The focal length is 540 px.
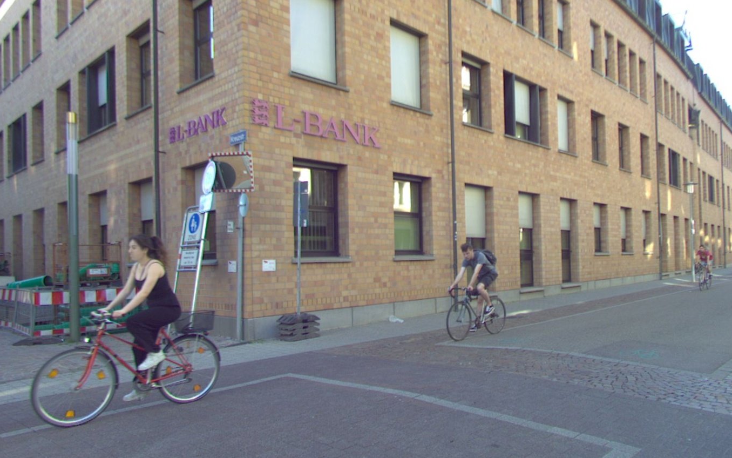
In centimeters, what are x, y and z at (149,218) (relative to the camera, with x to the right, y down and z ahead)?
(-547, -25, 1407)

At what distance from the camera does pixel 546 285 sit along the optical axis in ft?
60.3

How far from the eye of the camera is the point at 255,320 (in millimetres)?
10281

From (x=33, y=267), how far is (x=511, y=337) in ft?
61.7

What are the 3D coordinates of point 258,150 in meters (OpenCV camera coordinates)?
(-2.04, -1.46, 10.55)

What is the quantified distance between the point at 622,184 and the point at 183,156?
19.6 m

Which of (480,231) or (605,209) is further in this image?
(605,209)

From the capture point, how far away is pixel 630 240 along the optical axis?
24.7m

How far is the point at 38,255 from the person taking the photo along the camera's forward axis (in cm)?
2089

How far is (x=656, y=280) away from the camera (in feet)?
87.8

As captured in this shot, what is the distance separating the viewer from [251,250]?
10.3 m

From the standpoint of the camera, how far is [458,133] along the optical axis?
15195 mm

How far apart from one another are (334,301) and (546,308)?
7.25 metres

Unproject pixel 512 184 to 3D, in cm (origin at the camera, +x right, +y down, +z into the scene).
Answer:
(471, -138, 1709)

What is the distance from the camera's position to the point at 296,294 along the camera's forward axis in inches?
432

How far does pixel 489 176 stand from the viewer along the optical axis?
16229 millimetres

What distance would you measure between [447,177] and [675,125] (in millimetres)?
23489

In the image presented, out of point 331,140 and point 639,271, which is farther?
point 639,271

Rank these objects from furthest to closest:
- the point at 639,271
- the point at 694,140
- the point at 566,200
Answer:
the point at 694,140 → the point at 639,271 → the point at 566,200

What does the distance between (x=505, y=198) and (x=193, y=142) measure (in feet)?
31.2

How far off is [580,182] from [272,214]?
14.5 m

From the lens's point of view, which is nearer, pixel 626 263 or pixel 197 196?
pixel 197 196

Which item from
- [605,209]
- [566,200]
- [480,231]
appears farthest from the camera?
[605,209]
